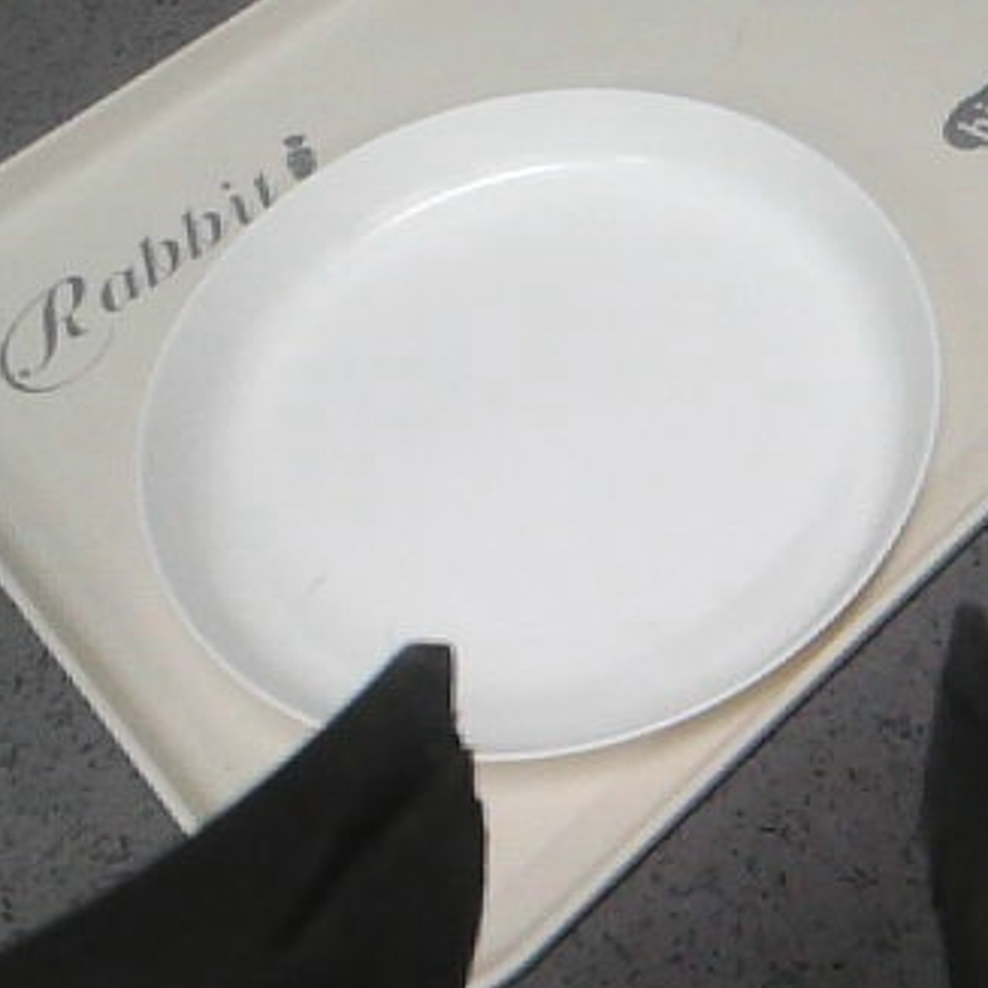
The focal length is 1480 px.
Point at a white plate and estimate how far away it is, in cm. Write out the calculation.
Position in the image: (563, 394)
Endpoints: (156, 552), (924, 296)
Size in the image = √((924 − 156)² + (552 − 296)²) = 810 px
Physical size ≈ 18.3 cm
Depth = focal length × physical size / size in the image = 1480 × 18.3 / 810 = 33.4 cm
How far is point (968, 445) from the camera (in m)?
0.341
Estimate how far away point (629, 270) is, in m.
0.378
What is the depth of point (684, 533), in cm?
33.4
